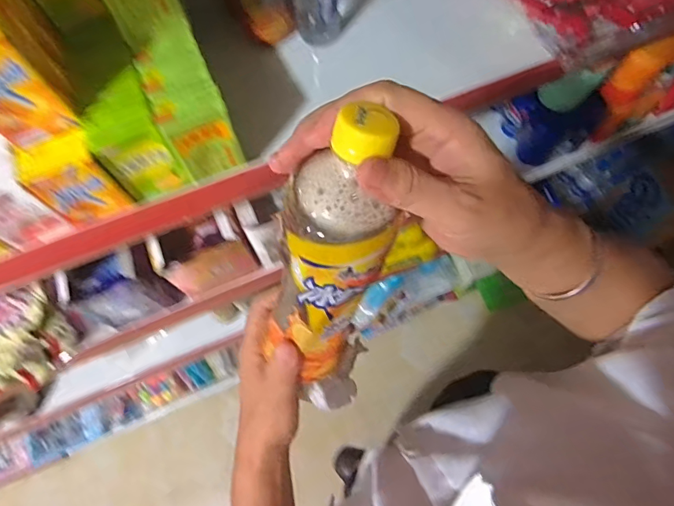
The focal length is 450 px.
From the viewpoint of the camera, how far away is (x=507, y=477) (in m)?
0.266

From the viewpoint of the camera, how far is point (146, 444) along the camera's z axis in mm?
1297

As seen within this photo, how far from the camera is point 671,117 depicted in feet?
3.319

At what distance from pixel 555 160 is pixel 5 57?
0.837 metres

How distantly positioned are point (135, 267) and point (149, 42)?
0.318 metres

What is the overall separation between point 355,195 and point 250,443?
0.732ft

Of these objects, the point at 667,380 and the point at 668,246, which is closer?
the point at 667,380

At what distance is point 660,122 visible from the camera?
1.033m

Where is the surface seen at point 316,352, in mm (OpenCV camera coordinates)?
(-14, 69, 317)

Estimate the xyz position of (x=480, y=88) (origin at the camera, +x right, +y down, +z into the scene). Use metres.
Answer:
(0.182, -0.208, 0.575)

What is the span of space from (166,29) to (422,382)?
3.844 feet

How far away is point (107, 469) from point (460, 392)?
1.004 metres

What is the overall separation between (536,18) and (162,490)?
139.8 centimetres

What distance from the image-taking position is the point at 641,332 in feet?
0.998

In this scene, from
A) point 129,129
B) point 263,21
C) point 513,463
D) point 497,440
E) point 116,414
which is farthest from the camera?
point 116,414

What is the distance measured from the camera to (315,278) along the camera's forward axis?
24.9 cm

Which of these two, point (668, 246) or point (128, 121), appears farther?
point (668, 246)

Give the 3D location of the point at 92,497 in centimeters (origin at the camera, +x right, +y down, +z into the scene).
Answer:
(-66.1, 66.0, 122.9)

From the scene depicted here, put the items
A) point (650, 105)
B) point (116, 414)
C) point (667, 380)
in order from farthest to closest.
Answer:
point (116, 414) > point (650, 105) > point (667, 380)

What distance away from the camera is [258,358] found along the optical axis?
0.348 metres

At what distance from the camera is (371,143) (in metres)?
0.204

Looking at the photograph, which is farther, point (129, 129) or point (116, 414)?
point (116, 414)

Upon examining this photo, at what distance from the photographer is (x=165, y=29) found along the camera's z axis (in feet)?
1.519
